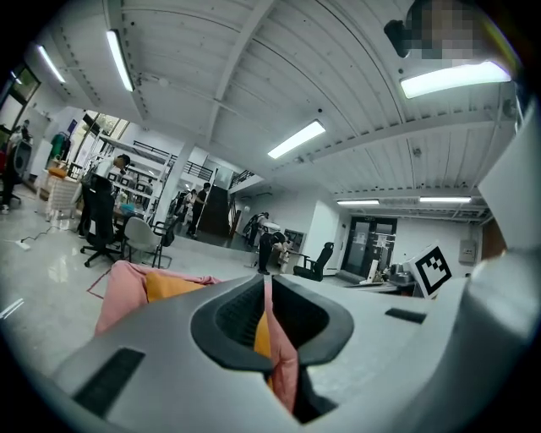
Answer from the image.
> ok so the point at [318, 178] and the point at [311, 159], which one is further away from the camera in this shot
point at [318, 178]
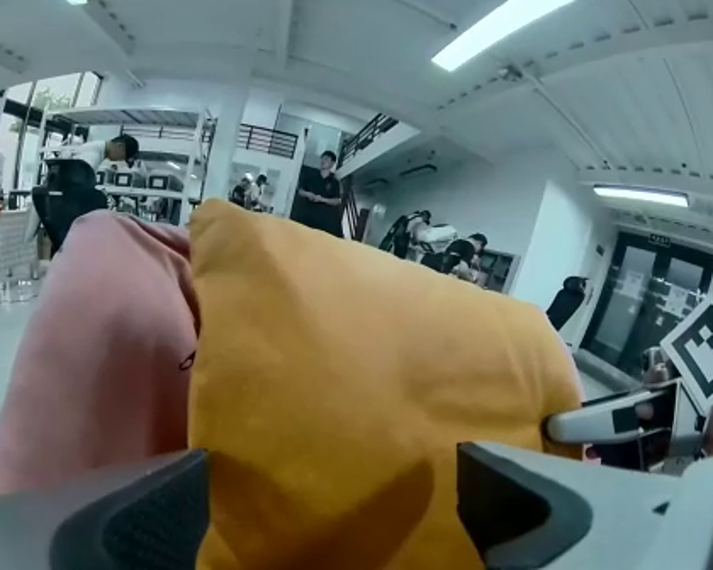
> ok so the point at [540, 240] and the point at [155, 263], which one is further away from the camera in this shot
point at [540, 240]
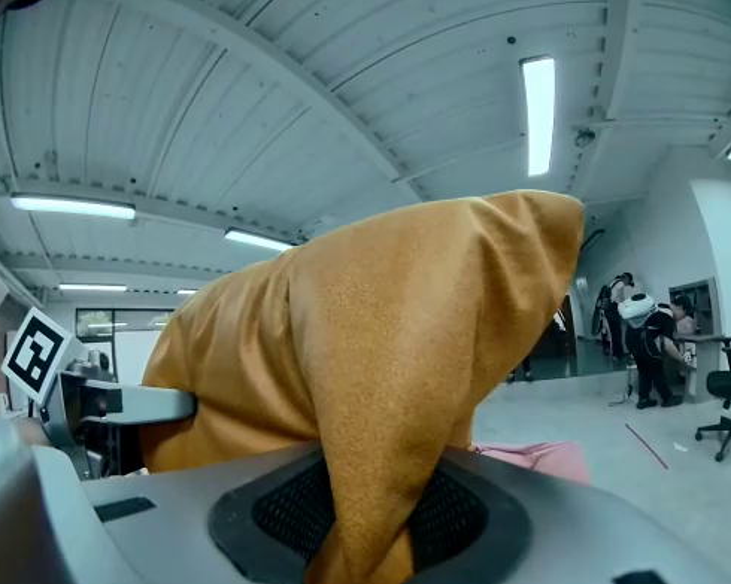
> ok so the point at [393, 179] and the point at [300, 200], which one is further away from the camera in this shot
point at [300, 200]
